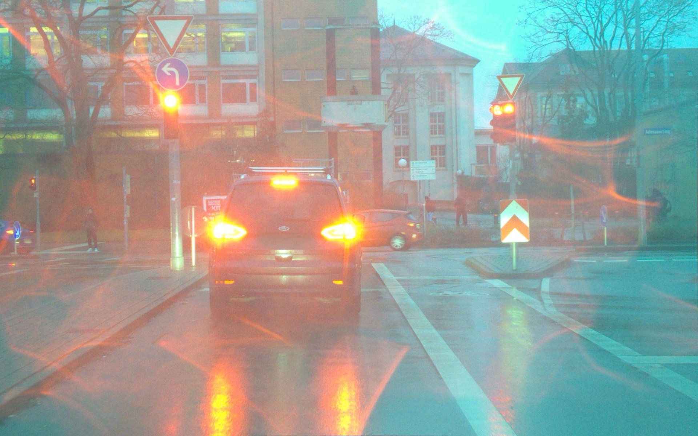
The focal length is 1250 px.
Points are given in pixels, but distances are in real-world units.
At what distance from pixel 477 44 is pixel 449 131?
3668mm

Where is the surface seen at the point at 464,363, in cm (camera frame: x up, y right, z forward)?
(-264, 209, 2210)

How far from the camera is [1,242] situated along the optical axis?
38.5 meters

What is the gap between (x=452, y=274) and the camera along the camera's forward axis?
22251 millimetres

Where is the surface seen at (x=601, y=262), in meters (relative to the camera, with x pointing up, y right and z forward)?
(-0.86, 4.47, 21.90)

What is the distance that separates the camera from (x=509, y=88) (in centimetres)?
2513

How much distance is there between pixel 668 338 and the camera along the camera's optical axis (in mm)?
21626

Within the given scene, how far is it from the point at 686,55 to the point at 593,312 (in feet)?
15.4

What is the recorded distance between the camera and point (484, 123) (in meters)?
22.2

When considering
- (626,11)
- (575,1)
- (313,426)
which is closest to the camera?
(313,426)

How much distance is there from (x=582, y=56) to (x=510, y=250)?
3612 millimetres

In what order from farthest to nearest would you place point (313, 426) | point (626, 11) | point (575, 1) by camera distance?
point (575, 1) > point (626, 11) > point (313, 426)

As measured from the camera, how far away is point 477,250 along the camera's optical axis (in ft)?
72.9

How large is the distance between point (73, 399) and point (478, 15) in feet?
57.3

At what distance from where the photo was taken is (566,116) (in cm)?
2505

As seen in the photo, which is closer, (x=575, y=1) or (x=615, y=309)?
(x=615, y=309)

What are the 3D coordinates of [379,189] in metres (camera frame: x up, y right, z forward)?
(0.44, 0.58, 22.42)

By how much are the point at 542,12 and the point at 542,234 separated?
3868mm

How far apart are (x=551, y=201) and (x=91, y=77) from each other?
27.7ft

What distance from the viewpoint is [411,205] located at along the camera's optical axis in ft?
73.2

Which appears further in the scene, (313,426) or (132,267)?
(132,267)

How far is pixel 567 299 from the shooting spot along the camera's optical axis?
22.1 m

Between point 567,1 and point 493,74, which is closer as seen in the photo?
point 493,74
